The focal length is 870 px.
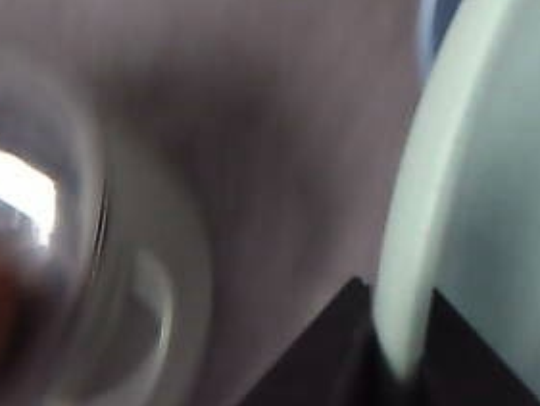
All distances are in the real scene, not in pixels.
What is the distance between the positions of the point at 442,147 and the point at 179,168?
443mm

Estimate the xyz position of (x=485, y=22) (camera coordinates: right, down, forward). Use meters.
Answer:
(0.024, -0.020, 0.095)

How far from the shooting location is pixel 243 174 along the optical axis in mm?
518

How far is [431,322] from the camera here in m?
0.109

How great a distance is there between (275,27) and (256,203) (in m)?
0.123

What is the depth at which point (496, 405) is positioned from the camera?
8.9cm

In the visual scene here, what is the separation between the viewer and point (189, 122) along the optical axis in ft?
1.788

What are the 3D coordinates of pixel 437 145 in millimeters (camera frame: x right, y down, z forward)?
(19, -6, 97)

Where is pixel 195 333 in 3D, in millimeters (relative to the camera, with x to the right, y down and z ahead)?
(-36, 64, 452)

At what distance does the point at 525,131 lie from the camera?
133 millimetres

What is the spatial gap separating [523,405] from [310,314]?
38.4 centimetres

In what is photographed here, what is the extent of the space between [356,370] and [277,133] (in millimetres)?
427

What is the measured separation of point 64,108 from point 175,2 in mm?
203

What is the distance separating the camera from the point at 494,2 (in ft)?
0.311

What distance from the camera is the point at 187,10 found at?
58.4 cm

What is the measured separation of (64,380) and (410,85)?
257mm

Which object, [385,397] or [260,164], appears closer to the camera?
[385,397]

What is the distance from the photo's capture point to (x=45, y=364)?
35.5cm

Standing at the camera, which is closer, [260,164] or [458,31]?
[458,31]

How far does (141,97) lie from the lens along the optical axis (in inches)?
22.25
